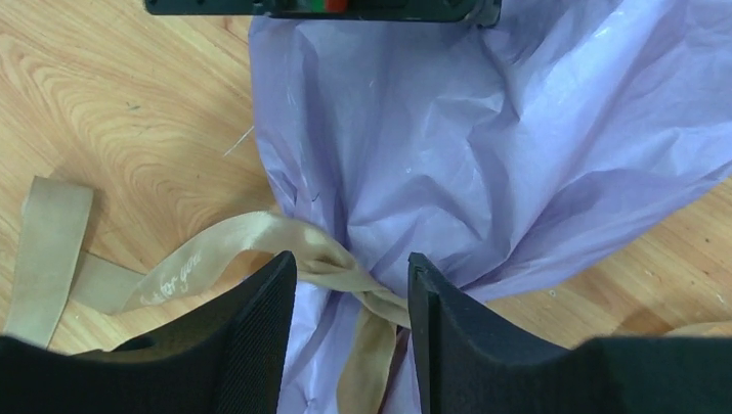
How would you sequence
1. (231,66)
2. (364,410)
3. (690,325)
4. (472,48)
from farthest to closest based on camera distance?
(231,66)
(690,325)
(364,410)
(472,48)

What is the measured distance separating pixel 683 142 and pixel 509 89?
7.3 centimetres

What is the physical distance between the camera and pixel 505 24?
0.443 feet

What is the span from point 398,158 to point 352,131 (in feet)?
0.074

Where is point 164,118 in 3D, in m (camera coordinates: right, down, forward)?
(-0.108, -0.048, 0.236)

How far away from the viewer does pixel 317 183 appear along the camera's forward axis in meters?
0.171

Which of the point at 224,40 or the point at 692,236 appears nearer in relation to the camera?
the point at 692,236

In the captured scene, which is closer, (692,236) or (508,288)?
(508,288)

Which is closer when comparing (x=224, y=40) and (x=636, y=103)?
(x=636, y=103)

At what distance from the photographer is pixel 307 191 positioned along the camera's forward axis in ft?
0.558

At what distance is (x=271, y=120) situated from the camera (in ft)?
0.576

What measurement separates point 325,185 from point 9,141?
0.654ft

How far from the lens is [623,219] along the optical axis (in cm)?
15.9

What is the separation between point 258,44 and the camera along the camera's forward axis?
0.177m

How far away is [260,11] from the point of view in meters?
0.102

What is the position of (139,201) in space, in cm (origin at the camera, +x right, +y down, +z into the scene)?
(-12.0, -0.3, 23.4)

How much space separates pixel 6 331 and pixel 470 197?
0.838ft

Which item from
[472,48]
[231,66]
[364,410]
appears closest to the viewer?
[472,48]

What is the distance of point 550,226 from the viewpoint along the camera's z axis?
0.531ft

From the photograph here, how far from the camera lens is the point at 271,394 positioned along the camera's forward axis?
0.108m

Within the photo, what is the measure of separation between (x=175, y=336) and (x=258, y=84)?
126 millimetres

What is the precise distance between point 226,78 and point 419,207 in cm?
13.5

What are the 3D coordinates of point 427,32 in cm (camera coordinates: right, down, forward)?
(2.0, -5.8, 14.5)
